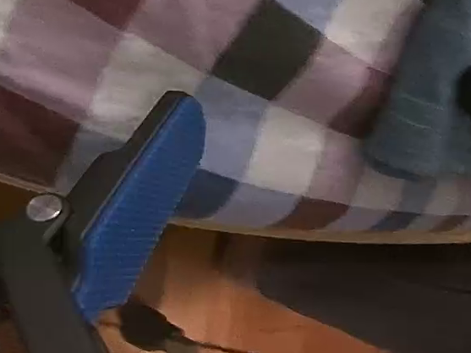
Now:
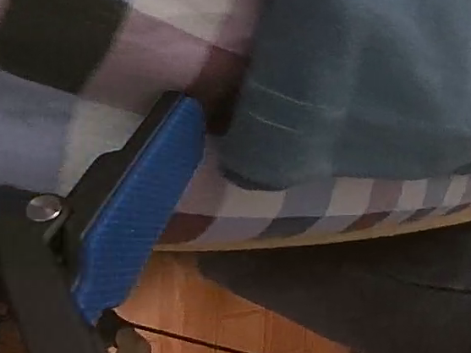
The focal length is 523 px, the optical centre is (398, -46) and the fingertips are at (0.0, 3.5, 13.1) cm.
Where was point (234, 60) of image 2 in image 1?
[384, 78]
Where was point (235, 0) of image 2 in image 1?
[389, 32]
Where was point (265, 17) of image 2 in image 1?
[407, 45]
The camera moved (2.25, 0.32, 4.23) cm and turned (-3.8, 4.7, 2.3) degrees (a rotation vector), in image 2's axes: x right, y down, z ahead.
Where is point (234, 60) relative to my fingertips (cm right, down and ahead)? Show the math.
Same point in image 1: (384, 78)
Lens distortion: noticeable, but triangulation still works here
Corrected for the turn = (384, 78) rotated by (3.8, -4.7, -2.3) degrees = (346, 44)
Disparity in x = 346 − 234 = 112 px
Pixels from centre = 346 − 398 = -52 px
Depth = (focal length × move right − pixels from centre × move ahead) / disparity = (523 × 2.25 − (-52) × 4.23) / 112 = (1176.75 − (-219.96)) / 112 = 1396.71 / 112 = 12.5 cm
Right of the camera ≈ -4.1 cm
Down from the camera ≈ 2.7 cm
Offset = (right, down, depth) − fingertips = (-4.1, 2.7, 12.5) − (0.0, 3.5, 13.1) = (-4.1, -0.8, -0.6) cm
Would the fingertips close on that exact spot? maybe
